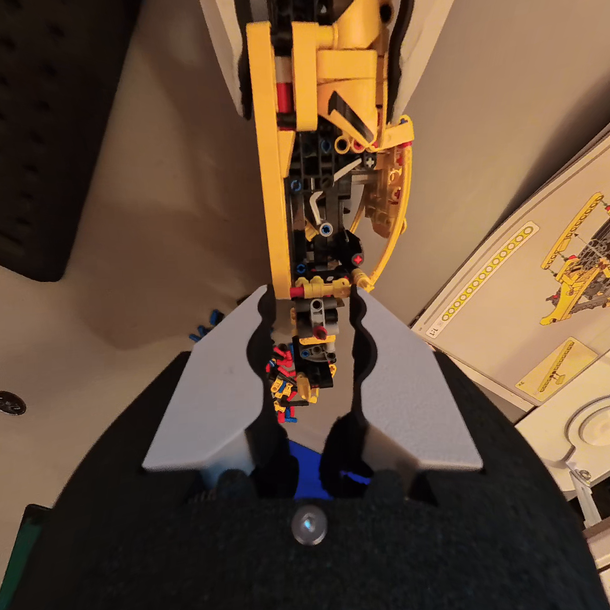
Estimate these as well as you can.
Depth to point (31, 404), please.
Answer: Approx. 337 mm.
Estimate how far from the lens point (248, 168) is.
Answer: Approx. 237 mm.
For this image, determine the depth of point (17, 69).
Answer: Approx. 199 mm.
Which object has the greater depth, point (43, 68) or point (398, 314)?
Answer: Point (398, 314).
Is point (43, 166) more than 520 mm from where the picture was taken? Yes or no?
Answer: No.
Camera-to-point (565, 9) range?
Answer: Approx. 194 mm.
Find the distance between point (248, 168) and point (17, 69).
Answer: Approx. 146 mm.
